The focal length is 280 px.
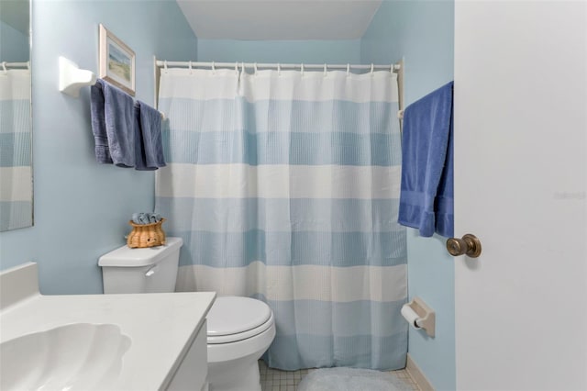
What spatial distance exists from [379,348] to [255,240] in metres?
0.97

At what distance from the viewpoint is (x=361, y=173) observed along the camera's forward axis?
1650 mm

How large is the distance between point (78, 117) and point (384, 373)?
1952 millimetres

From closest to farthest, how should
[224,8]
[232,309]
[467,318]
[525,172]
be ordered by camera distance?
1. [525,172]
2. [467,318]
3. [232,309]
4. [224,8]

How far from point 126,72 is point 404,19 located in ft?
4.89

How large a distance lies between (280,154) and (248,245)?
58 centimetres

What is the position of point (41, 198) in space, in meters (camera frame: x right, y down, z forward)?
(-0.77, 0.01, 0.85)

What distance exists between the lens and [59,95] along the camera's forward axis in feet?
3.01

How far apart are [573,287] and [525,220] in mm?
139

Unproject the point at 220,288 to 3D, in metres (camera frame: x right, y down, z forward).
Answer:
(-0.43, 0.55, 1.64)

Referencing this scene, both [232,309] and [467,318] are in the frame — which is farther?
[232,309]

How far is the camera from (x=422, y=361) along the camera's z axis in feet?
4.86

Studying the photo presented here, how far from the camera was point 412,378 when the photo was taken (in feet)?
5.15

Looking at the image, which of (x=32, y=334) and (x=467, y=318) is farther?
(x=467, y=318)

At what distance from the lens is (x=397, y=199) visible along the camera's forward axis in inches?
65.3

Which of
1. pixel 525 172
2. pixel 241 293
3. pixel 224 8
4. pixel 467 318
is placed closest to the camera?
pixel 525 172

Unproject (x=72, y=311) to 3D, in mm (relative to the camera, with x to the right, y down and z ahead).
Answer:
(-552, 291, 696)

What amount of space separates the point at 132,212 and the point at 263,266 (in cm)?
77

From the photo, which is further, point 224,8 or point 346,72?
point 224,8

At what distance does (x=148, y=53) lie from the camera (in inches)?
60.6

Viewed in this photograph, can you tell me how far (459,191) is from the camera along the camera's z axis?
774 mm

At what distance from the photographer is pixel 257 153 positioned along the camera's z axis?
66.2 inches

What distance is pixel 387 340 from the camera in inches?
64.6
